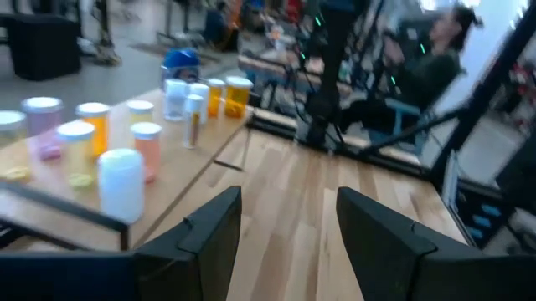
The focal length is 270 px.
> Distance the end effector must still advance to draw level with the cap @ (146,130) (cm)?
15.5
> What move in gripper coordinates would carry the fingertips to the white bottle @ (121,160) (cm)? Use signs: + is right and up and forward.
-12.7, -2.3, 10.1
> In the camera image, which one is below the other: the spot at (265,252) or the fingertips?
the spot at (265,252)
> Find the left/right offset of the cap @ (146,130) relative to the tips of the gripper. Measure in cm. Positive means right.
-13.0
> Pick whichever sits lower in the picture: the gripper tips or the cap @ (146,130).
the gripper tips
